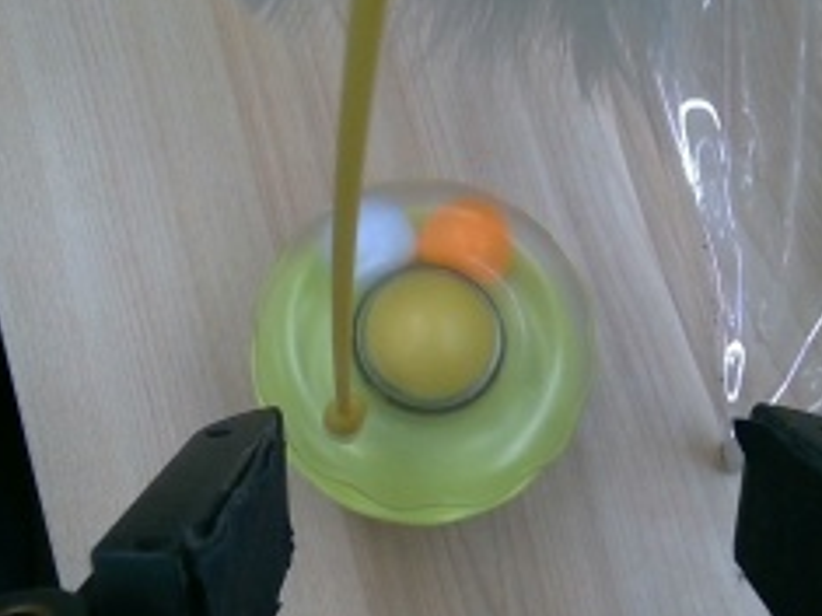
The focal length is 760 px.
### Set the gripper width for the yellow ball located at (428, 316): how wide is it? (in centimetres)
3.4 centimetres

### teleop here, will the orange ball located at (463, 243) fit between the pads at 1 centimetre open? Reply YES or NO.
NO

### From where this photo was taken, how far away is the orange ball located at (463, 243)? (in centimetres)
19.0 centimetres

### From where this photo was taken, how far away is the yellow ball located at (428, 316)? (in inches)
7.1 inches

